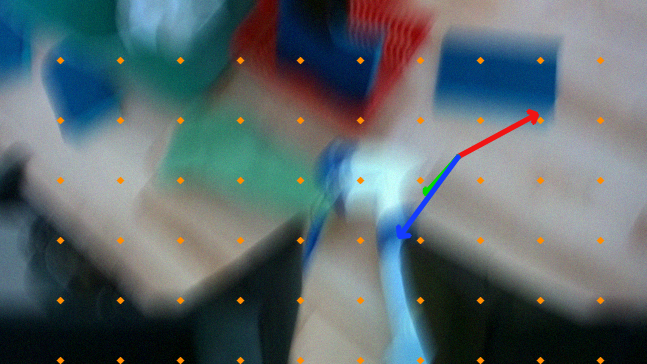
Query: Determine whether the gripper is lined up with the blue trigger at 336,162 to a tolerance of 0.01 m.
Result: No.
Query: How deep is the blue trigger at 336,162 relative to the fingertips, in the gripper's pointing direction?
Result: 0.168 m from the fingertips.
